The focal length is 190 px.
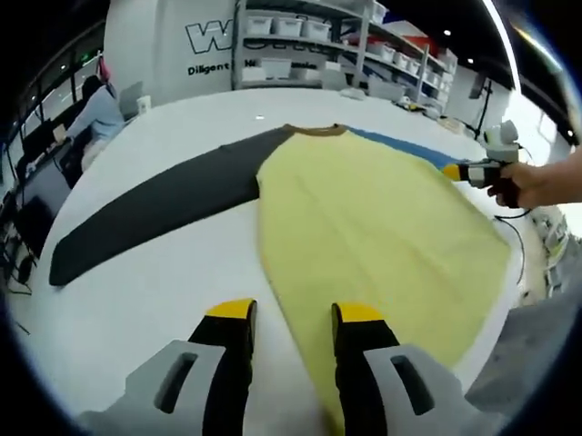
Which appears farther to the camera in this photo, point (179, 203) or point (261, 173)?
point (261, 173)

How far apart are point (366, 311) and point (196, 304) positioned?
112mm

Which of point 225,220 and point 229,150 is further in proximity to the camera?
point 229,150

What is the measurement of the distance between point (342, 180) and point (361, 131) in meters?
0.233

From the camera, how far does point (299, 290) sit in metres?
0.132

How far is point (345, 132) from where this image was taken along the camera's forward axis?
36.2 centimetres

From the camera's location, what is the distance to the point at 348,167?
26.4cm

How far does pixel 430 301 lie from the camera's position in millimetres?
125

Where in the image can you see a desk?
(47,189)

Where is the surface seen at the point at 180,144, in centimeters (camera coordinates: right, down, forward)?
(-21.4, -13.5, 29.8)

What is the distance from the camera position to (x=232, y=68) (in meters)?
1.841

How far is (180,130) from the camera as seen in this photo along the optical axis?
358 mm

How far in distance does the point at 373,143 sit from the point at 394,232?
0.774 feet

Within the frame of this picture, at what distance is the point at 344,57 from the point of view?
7.113ft

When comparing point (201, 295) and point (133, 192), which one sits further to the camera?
point (133, 192)

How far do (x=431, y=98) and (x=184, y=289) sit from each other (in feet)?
15.737

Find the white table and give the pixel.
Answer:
[136, 300]

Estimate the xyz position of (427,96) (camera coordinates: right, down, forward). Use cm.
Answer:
(287.9, -260.3, 281.5)

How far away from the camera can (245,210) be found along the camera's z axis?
0.188 metres
